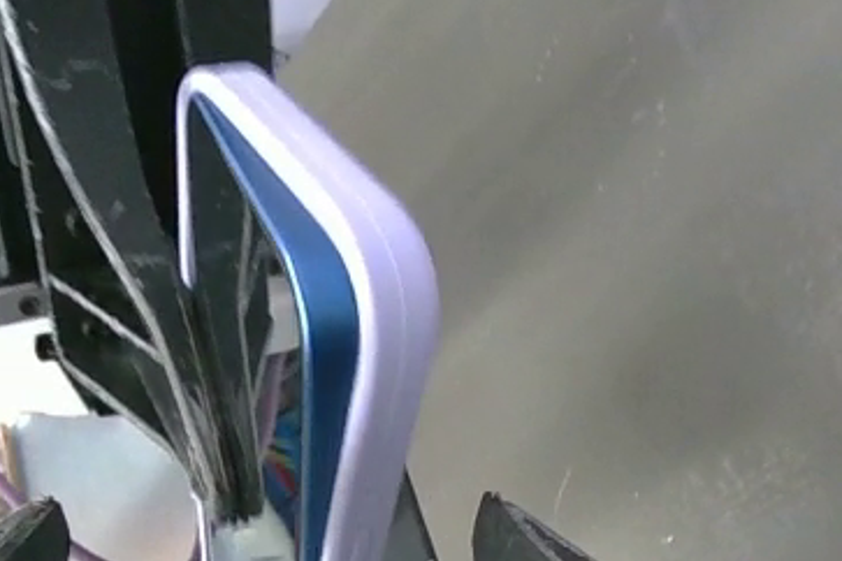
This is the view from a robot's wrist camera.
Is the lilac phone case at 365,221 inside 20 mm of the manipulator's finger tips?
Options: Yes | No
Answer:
No
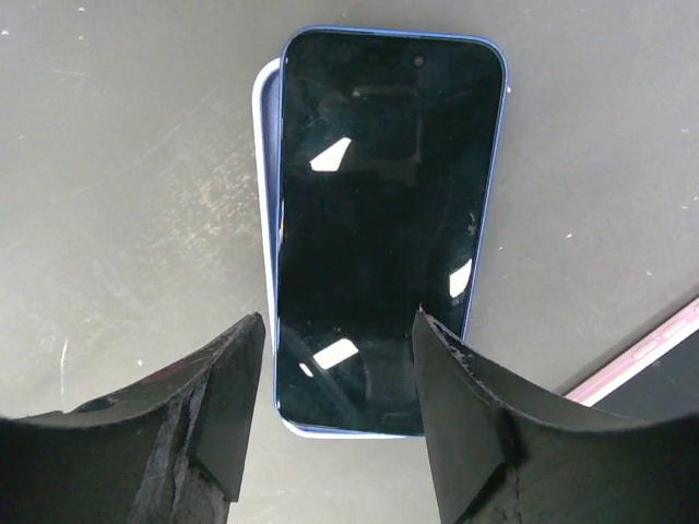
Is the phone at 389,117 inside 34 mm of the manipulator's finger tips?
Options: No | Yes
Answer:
No
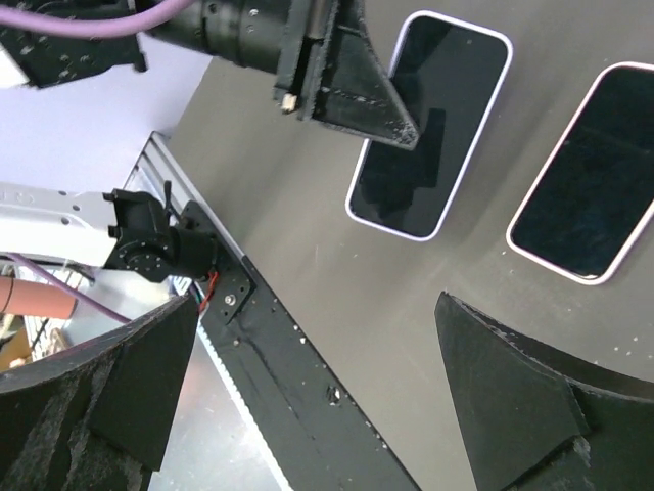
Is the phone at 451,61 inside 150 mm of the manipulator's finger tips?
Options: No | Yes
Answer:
No
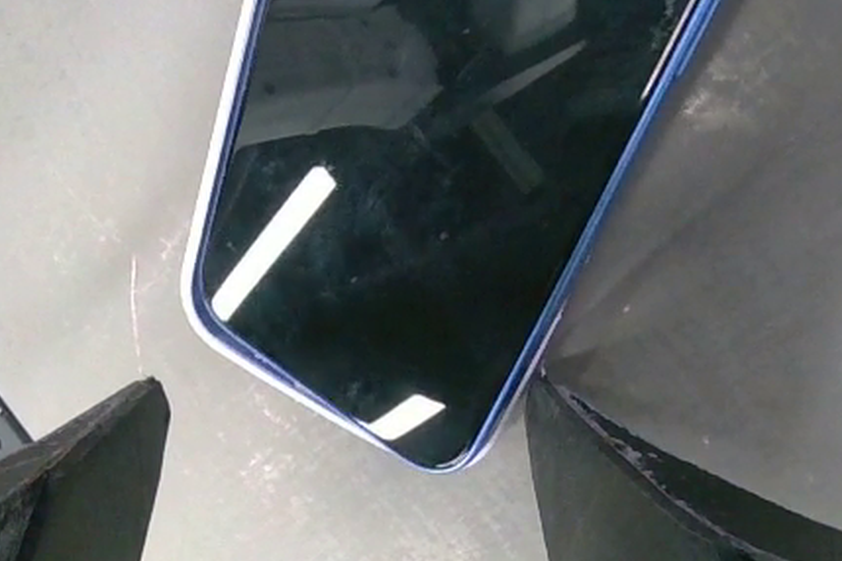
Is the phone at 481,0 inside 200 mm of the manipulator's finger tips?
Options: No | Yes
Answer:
Yes
